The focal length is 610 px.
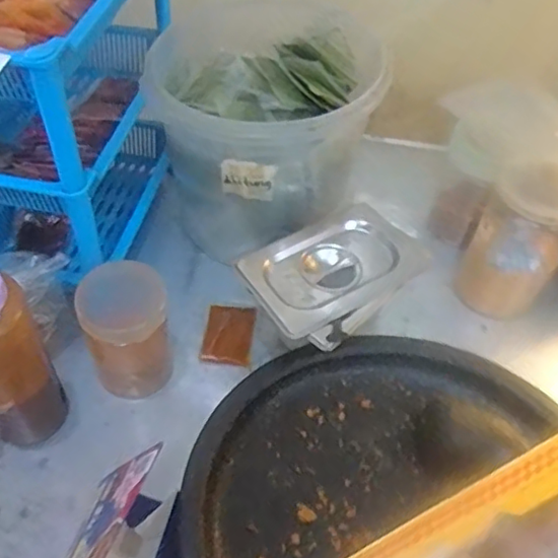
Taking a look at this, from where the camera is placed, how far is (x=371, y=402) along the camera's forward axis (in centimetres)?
61.6

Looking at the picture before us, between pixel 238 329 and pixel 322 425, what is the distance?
0.17m

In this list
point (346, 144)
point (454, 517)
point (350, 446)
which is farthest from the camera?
point (346, 144)

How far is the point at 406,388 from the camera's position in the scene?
62.4 cm

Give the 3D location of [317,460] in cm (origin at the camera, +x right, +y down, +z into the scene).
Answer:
(3.3, 16.9, 57.2)

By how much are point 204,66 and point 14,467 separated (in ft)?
1.70

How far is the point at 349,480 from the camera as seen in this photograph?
563 mm

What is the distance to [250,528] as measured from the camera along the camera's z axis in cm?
52.3

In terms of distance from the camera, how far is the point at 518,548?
1.340 ft

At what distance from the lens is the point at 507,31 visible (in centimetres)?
90.5

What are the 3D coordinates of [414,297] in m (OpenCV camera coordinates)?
(0.156, 0.024, 0.766)

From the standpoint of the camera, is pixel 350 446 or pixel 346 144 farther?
pixel 346 144

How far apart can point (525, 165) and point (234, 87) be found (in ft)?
1.05

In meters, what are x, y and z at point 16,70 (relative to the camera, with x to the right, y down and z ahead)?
(-0.213, -0.170, 0.476)

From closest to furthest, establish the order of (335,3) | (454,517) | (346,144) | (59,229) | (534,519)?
1. (454,517)
2. (534,519)
3. (346,144)
4. (59,229)
5. (335,3)

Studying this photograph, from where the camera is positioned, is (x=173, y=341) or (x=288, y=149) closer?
(x=288, y=149)

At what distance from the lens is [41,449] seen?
0.60m

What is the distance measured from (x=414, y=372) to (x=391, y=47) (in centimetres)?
49.5

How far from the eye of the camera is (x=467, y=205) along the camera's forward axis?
80.6cm

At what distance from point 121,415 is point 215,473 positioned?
5.37 inches

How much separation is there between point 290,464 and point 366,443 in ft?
0.25

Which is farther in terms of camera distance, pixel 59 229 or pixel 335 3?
pixel 335 3

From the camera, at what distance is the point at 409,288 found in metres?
0.77
